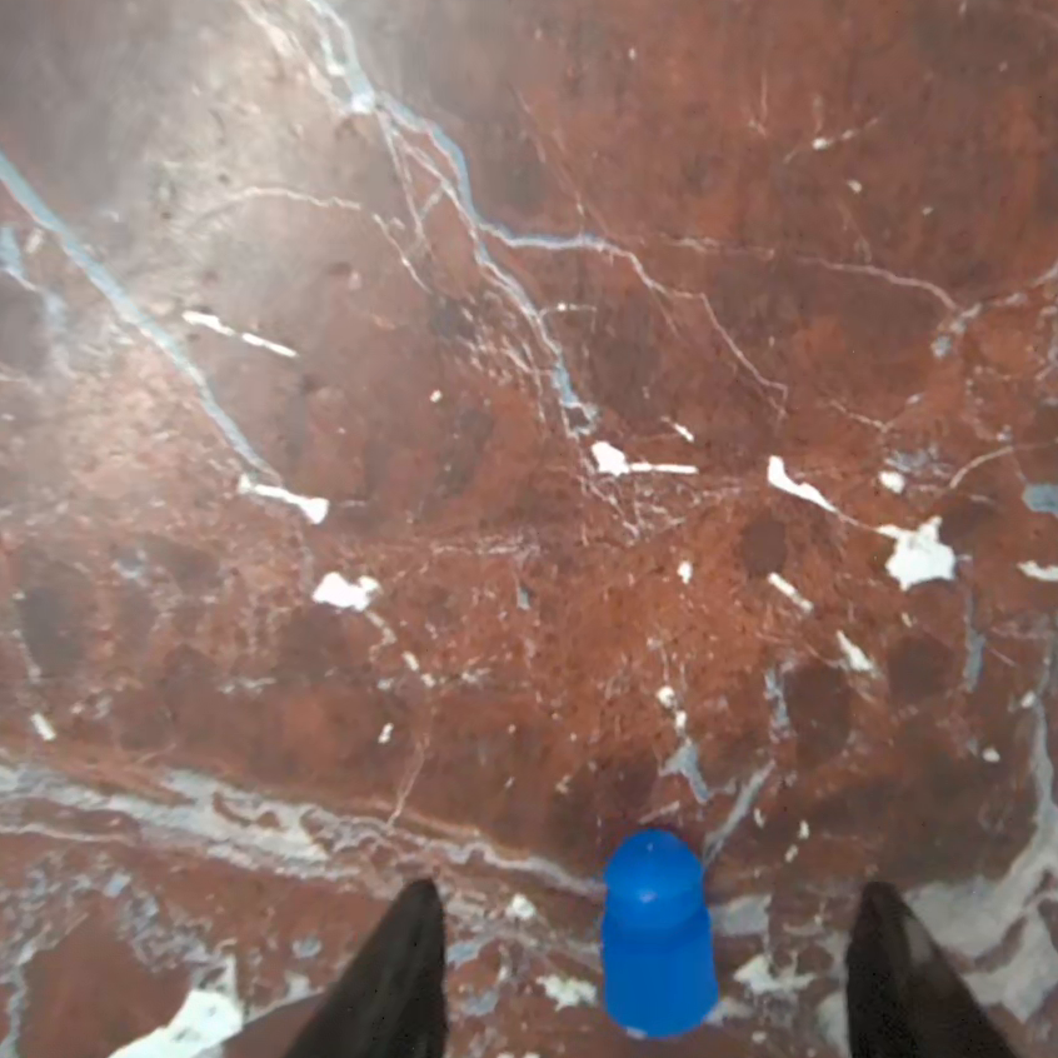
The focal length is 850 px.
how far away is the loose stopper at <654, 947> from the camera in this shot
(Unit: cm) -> 12cm
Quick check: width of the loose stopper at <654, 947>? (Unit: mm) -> 16mm
